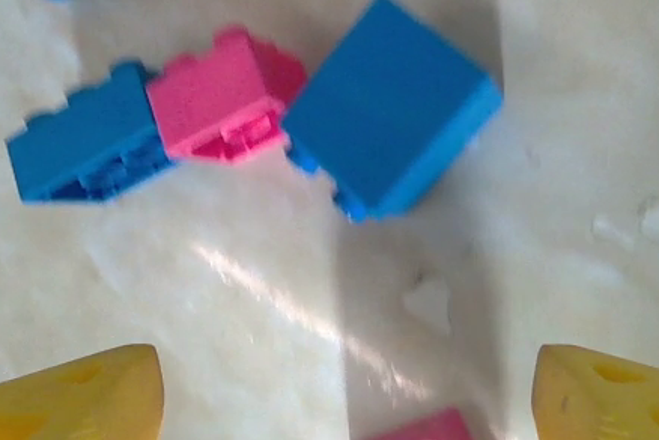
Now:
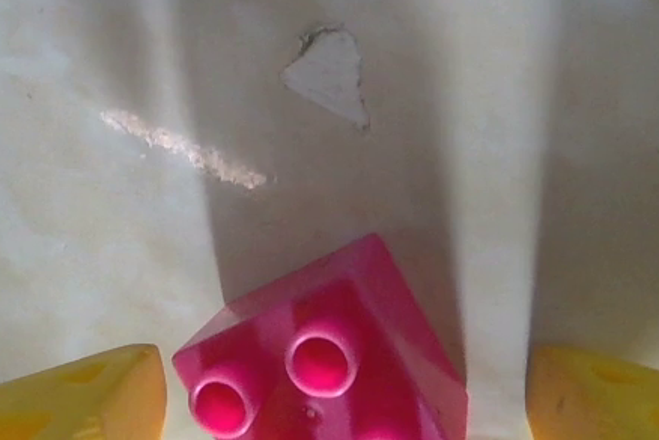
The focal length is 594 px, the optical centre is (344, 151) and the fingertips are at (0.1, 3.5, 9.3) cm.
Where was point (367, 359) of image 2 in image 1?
out of view
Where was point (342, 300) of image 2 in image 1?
out of view
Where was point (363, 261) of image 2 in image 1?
[446, 425]
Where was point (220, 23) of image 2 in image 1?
[363, 261]
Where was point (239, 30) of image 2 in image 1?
[375, 268]
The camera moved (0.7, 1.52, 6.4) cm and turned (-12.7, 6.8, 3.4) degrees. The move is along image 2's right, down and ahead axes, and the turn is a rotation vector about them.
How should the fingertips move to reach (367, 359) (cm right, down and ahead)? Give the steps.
Same point in image 1: out of view, so can't triangulate
Depth ≈ 7.6 cm
Right of the camera = (x − centre x) × depth / focal length = (367 − 344) × 7.6 / 594 = 0.3 cm
Down from the camera = (y − centre y) × depth / focal length = (359 − 151) × 7.6 / 594 = 2.7 cm
From the fingertips = (right, down, depth) − fingertips = (0.3, 2.7, 7.6) − (0.1, 3.5, 9.3) = (0.2, -0.8, -1.7) cm
Is that point where the fingertips would close? maybe
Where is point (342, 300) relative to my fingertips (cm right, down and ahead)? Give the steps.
Same point in image 1: out of view, so can't triangulate
Depth ≈ 7.7 cm
Right of the camera = (x − centre x) × depth / focal length = (342 − 344) × 7.7 / 594 = 0.0 cm
Down from the camera = (y − centre y) × depth / focal length = (300 − 151) × 7.7 / 594 = 1.9 cm
From the fingertips = (right, down, depth) − fingertips = (0.0, 1.9, 7.7) − (0.1, 3.5, 9.3) = (-0.1, -1.6, -1.6) cm
Is that point where the fingertips would close? no
